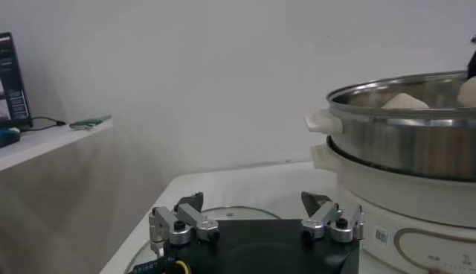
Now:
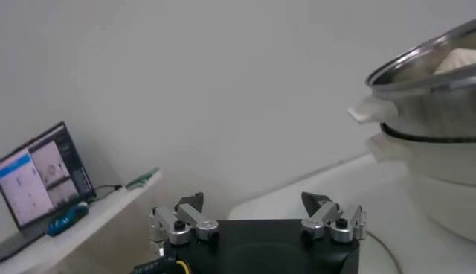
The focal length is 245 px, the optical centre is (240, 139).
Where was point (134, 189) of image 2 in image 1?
[79, 130]
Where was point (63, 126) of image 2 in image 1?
[9, 38]
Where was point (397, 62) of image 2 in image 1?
[357, 88]
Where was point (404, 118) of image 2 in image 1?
[345, 136]
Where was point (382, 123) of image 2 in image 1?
[328, 136]
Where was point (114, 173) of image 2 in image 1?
[60, 107]
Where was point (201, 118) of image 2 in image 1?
[169, 80]
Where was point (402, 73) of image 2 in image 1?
[358, 99]
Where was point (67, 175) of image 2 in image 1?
[1, 93]
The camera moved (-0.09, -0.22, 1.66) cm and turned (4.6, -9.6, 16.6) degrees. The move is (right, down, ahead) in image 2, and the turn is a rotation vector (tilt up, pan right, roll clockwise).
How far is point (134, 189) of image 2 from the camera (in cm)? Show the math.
Same point in image 1: (79, 130)
Lens distortion: small
Corrected for the turn = (79, 130) rotated by (-4.6, 9.6, -16.6) degrees = (137, 186)
Disparity in x = 137 - 134 = 3 px, too small to triangulate
Depth by eye: about 54.0 cm
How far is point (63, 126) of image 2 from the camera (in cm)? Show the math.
Same point in image 1: (9, 38)
Lens distortion: small
Corrected for the turn = (9, 38) rotated by (-4.6, 9.6, -16.6) degrees = (66, 125)
Disparity in x = 66 - 63 = 3 px, too small to triangulate
Depth by eye: about 71.7 cm
